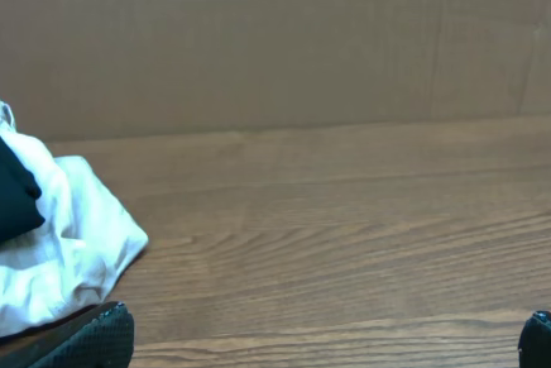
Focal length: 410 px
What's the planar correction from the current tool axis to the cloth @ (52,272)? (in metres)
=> left: 0.197 metres, down: 0.114 metres
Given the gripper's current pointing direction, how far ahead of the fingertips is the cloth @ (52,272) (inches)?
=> about 6.3 inches
